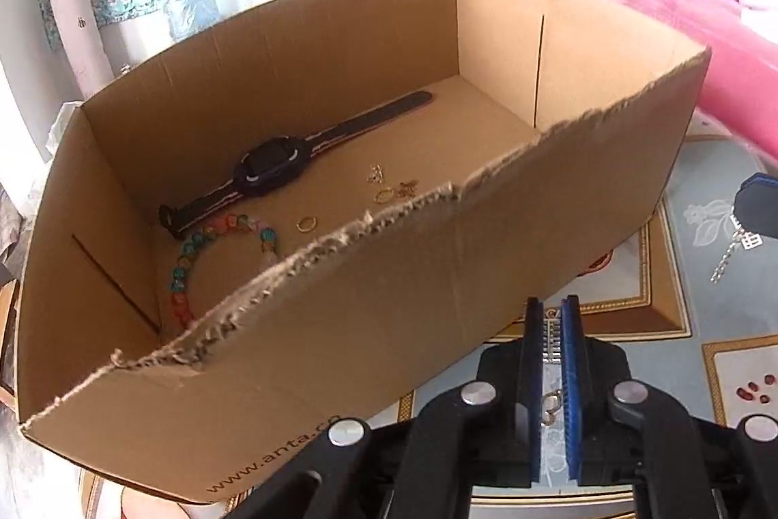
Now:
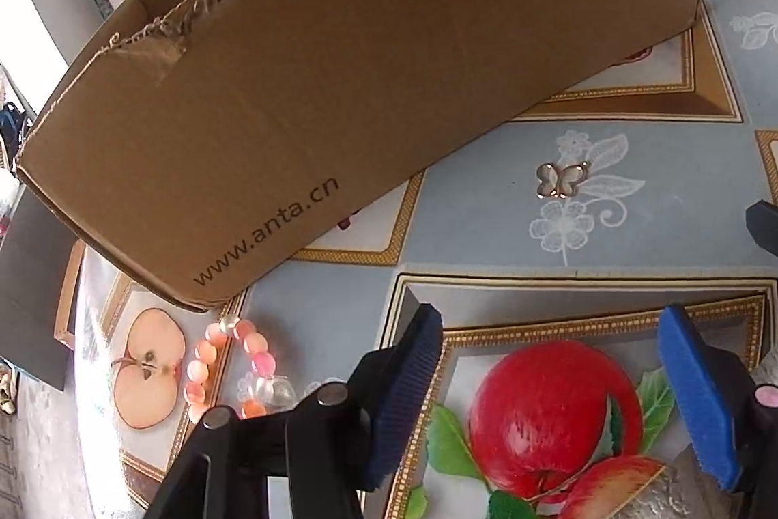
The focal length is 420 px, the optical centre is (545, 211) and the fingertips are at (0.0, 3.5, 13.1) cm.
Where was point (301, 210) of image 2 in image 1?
[307, 438]
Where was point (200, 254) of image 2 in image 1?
[211, 475]
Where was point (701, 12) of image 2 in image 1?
[658, 203]
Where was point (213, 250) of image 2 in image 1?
[225, 472]
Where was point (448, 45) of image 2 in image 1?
[446, 304]
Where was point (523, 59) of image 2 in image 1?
[508, 298]
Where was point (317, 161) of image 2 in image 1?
[322, 407]
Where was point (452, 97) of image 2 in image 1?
[445, 339]
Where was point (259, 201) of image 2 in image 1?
[268, 440]
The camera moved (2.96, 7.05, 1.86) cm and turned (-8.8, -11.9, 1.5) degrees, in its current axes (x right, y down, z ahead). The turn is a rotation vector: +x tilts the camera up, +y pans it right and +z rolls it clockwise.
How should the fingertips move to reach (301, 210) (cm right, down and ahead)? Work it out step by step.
Same point in image 1: (307, 438)
Lens distortion: too large to triangulate
Estimated depth ≈ 14.0 cm
Right of the camera ≈ -9.3 cm
Down from the camera ≈ 0.0 cm
From the fingertips = (right, down, depth) − fingertips = (-9.3, 0.0, 14.0) − (0.0, 3.5, 13.1) = (-9.3, -3.5, 0.9) cm
Between the fingers? no
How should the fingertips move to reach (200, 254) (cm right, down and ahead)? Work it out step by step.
Same point in image 1: (211, 475)
Lens distortion: too large to triangulate
Estimated depth ≈ 11.7 cm
Right of the camera ≈ -12.9 cm
Down from the camera ≈ 1.6 cm
From the fingertips = (right, down, depth) − fingertips = (-12.9, 1.6, 11.7) − (0.0, 3.5, 13.1) = (-12.9, -1.9, -1.4) cm
Between the fingers? no
